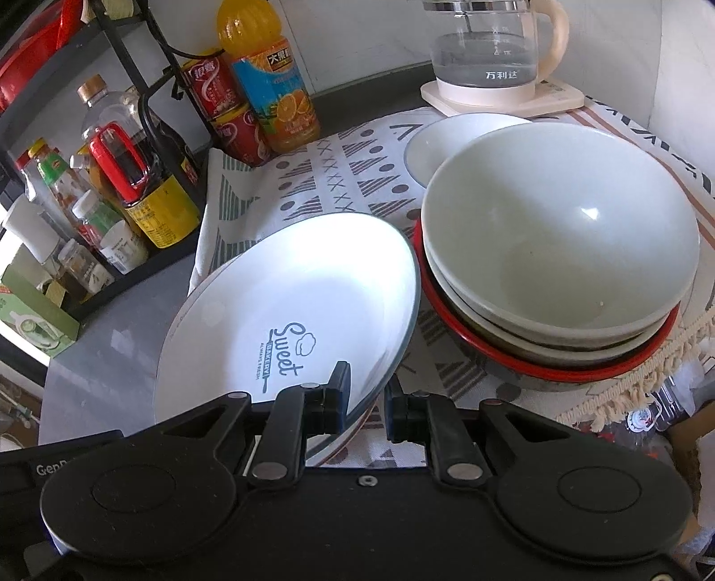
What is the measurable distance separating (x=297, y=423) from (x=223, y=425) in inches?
0.74

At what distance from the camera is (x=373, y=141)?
1.362 ft

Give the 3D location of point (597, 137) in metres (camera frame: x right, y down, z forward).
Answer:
(0.151, -0.104, 0.161)

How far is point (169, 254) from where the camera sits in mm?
377

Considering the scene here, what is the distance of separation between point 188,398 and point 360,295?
124 mm

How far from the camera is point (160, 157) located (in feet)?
0.912

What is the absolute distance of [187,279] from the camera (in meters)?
0.363

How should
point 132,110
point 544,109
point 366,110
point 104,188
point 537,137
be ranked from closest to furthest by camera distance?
point 537,137
point 132,110
point 104,188
point 544,109
point 366,110

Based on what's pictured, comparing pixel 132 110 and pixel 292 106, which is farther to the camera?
pixel 292 106

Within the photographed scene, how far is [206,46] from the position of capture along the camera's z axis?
349 millimetres

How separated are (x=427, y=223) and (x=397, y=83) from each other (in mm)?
440

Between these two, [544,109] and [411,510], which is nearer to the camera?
[411,510]

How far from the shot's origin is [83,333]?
1.242 ft

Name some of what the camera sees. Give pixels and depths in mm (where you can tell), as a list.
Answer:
- glass kettle [491, 58]
- black rack [133, 58]
- small white dish [440, 133]: 353 mm
- orange juice bottle [272, 85]: 365 mm

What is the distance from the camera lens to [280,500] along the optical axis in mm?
48

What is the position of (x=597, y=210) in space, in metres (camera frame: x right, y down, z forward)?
(0.159, -0.059, 0.184)

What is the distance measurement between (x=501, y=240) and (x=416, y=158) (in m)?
0.161

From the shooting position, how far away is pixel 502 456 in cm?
6.5
